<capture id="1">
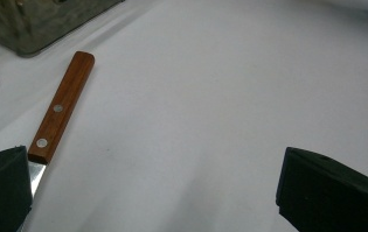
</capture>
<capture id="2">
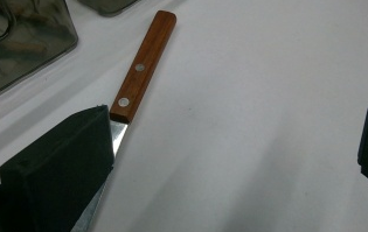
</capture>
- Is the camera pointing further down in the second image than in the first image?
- Yes
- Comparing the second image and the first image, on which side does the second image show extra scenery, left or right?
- Left
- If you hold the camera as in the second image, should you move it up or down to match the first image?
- Up
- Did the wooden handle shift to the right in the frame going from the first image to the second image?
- Yes
